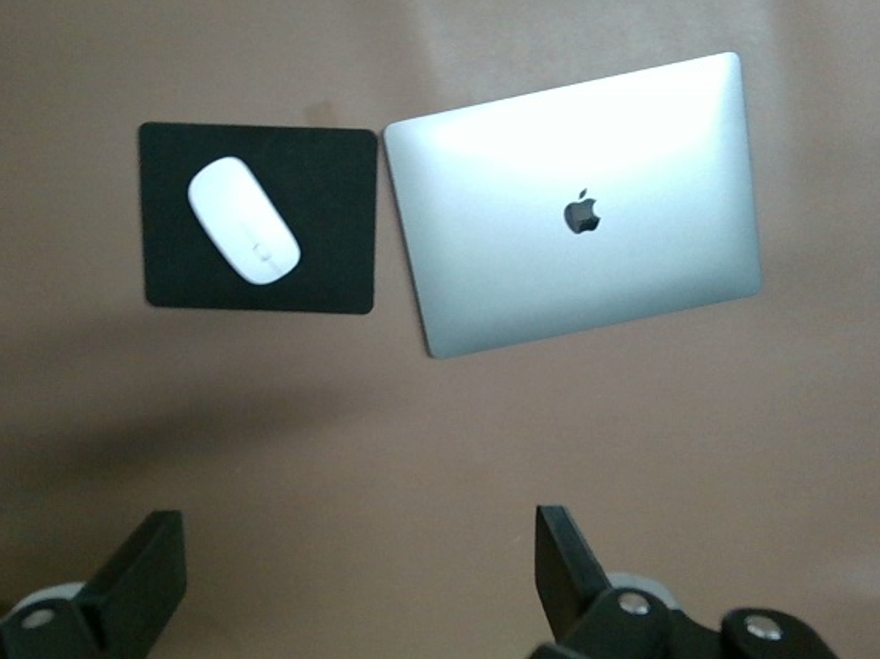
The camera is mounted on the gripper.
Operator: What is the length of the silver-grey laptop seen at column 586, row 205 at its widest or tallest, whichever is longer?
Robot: approximately 30.2 centimeters
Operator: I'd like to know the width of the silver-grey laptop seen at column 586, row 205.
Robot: approximately 21.1 centimeters
